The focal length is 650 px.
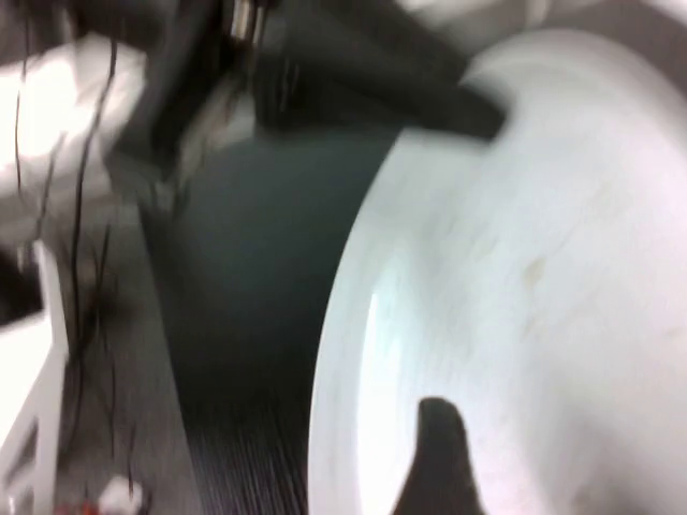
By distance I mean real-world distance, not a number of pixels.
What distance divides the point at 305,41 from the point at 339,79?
0.050 ft

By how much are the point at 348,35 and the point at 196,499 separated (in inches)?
14.34

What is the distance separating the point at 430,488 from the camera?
0.281 ft

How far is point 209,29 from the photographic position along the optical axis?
0.617 feet

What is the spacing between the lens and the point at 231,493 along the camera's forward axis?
451 millimetres

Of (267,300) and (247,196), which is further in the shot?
(247,196)

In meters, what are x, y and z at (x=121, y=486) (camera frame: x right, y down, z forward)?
(-0.159, 0.156, 0.475)

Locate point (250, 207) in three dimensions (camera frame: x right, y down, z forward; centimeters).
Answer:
(-8.6, -6.0, 61.4)

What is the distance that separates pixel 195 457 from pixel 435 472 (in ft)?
1.366

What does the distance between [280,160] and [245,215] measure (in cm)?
7.4

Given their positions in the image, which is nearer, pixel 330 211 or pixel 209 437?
pixel 209 437

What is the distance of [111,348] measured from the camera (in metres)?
0.553

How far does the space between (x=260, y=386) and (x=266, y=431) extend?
0.124 ft

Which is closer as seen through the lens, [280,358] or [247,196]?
[280,358]

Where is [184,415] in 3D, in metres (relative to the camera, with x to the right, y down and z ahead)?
(-0.120, 0.110, 0.497)

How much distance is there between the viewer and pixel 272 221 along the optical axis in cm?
59.7

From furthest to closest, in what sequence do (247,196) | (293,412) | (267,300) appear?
1. (247,196)
2. (267,300)
3. (293,412)

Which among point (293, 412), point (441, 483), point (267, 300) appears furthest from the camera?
point (267, 300)

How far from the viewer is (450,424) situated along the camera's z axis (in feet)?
0.339

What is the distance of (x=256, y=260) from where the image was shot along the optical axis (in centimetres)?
57.3

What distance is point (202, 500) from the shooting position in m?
0.452

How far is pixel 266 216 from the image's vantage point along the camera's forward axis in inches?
23.72

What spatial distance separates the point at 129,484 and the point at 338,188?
0.305 meters
